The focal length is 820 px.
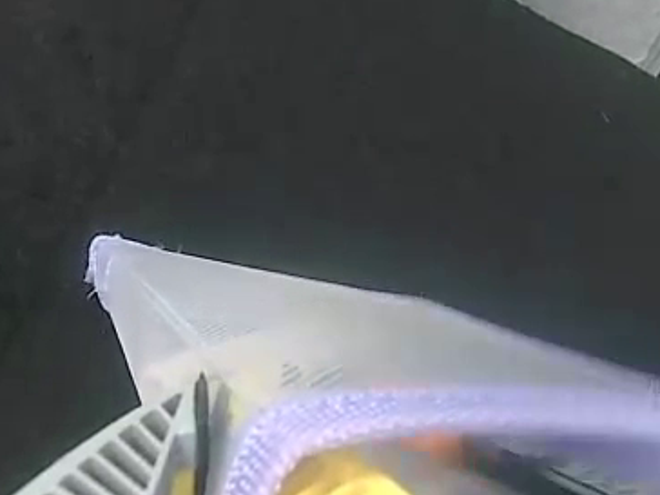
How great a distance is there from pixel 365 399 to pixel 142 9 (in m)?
0.274

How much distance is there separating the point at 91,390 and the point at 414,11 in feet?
0.753

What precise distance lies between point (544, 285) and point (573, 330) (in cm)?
2.3

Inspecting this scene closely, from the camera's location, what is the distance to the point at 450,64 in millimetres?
388

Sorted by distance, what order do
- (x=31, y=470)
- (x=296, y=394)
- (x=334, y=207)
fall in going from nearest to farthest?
(x=296, y=394), (x=31, y=470), (x=334, y=207)

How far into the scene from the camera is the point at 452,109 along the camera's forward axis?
38.0 centimetres

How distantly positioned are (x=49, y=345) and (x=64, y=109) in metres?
0.094

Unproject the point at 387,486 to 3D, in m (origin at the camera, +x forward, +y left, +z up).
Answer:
(0.104, -0.007, -0.030)

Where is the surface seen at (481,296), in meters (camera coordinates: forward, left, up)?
(0.350, -0.064, -0.021)

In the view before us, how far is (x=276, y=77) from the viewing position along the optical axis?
355 millimetres

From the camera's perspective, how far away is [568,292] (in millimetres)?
365

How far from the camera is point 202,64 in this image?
34.5cm

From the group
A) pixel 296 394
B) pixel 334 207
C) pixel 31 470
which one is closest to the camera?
pixel 296 394

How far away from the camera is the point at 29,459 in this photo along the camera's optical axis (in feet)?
0.876

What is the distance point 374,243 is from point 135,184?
0.100 m

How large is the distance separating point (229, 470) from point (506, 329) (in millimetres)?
253

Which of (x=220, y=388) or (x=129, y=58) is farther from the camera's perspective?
(x=129, y=58)

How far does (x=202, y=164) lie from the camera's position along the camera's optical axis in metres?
0.328

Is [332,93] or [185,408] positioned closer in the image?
[185,408]

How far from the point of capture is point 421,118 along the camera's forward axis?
1.220ft

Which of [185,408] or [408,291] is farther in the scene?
[408,291]

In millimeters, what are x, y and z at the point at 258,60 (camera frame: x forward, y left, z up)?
(355, 31, 80)

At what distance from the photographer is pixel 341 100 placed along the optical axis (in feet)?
1.186
